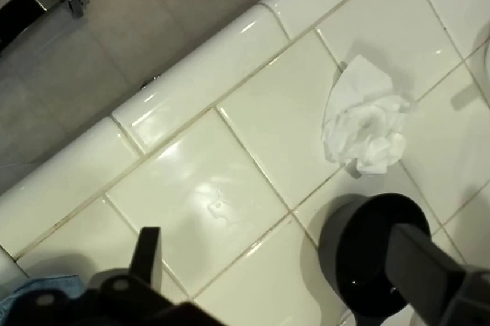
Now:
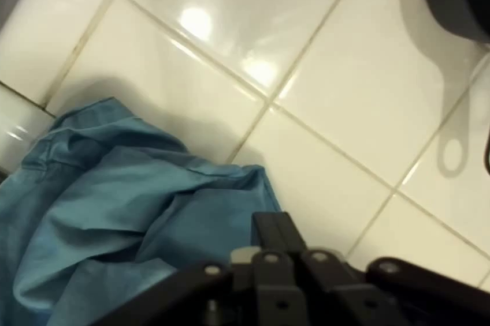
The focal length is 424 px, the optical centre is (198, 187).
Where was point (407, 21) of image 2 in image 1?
[302, 267]
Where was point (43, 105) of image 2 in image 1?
[15, 259]
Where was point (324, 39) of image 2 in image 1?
[241, 264]
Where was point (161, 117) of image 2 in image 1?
hidden
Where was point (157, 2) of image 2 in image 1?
[129, 207]
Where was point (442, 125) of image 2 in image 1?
out of view
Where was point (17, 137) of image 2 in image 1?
out of view
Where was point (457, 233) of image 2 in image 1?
out of view
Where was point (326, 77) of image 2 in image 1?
[236, 291]
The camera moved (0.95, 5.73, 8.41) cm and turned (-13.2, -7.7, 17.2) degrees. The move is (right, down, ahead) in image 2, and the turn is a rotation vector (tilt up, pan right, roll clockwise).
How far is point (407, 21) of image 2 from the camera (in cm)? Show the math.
Same point in image 1: (302, 267)
Lens distortion: small
Corrected for the turn = (302, 267) rotated by (13.2, 7.7, -17.2) degrees = (368, 127)
Shift in y = 127 − 21 = 106 px
Pixels from centre = 127 − 187 = -60 px
Depth = (focal length × move down − pixels from centre × move ahead) / shift = (424 × 5.73 − (-60) × 8.41) / 106 = (2429.52 − (-504.6)) / 106 = 2934.12 / 106 = 27.7 cm
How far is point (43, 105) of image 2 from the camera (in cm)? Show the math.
Same point in image 1: (15, 259)
Lens distortion: small
Corrected for the turn = (15, 259) rotated by (13.2, 7.7, -17.2) degrees = (95, 200)
Shift in y = 200 − 105 = 95 px
Pixels from centre = 200 − 187 = 13 px
Depth = (focal length × move down − pixels from centre × move ahead) / shift = (424 × 5.73 − 13 × 8.41) / 95 = (2429.52 − 109.33) / 95 = 2320.19 / 95 = 24.4 cm
